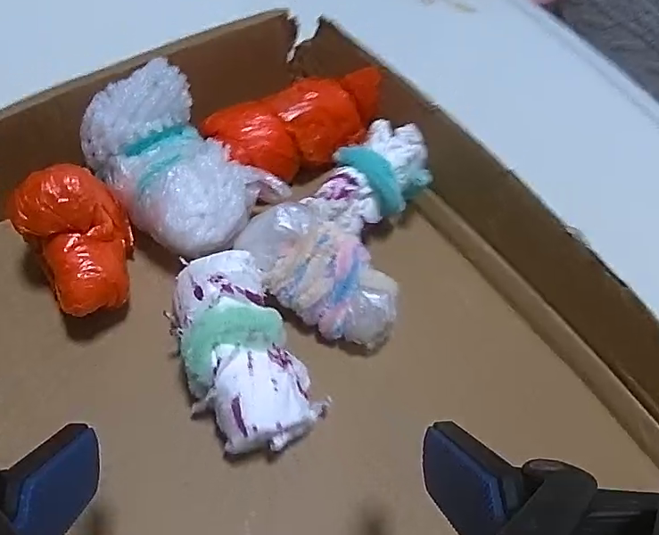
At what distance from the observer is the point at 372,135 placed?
0.880ft

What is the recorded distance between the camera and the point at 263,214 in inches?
9.19

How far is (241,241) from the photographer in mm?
232

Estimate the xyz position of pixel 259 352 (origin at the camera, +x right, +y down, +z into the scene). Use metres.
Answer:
(-0.022, 0.027, 0.208)

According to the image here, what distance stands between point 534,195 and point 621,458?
0.352 feet

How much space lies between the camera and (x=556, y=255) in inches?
9.73

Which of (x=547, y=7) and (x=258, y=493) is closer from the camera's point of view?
(x=258, y=493)

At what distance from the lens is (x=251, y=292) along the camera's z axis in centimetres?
21.6

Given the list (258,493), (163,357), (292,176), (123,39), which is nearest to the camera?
(258,493)

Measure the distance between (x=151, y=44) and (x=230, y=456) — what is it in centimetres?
24.2

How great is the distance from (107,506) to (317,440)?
0.074 m

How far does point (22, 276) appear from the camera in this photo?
0.240 m

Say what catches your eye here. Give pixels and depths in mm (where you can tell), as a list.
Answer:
- green band (241, 325)
- shallow cardboard tray (532, 388): 245 mm

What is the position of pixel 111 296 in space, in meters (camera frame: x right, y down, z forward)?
(-0.075, 0.010, 0.218)

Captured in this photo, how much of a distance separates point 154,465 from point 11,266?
102 millimetres

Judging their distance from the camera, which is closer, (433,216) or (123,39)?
(433,216)

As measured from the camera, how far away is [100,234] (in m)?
0.219

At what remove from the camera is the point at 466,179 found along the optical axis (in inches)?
10.52
